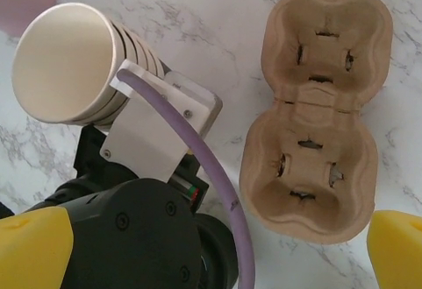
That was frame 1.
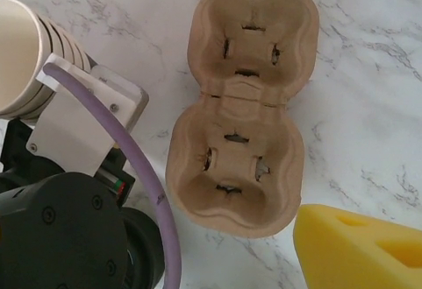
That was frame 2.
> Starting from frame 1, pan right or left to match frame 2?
right
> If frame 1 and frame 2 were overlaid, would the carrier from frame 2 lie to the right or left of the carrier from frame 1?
left
